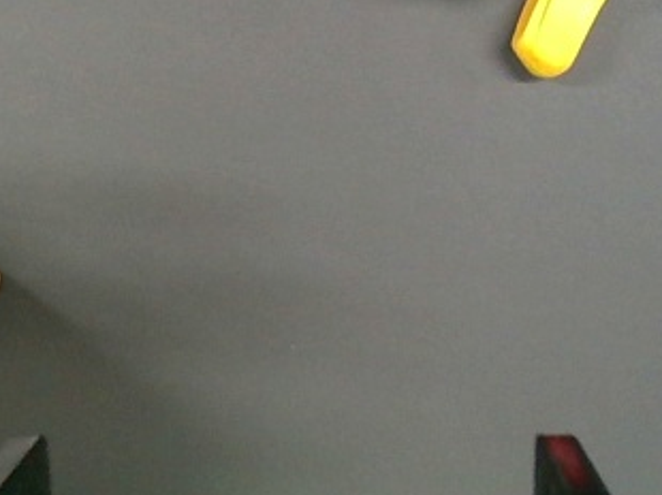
real distance pixel (462, 186) to pixel (511, 440) ... 20 centimetres
pixel (616, 122) depth value ... 54 centimetres
pixel (462, 186) depth ... 57 centimetres
distance between pixel (616, 122) and pixel (274, 229) ... 24 centimetres
pixel (374, 50) distance from pixel (246, 124) ... 10 centimetres
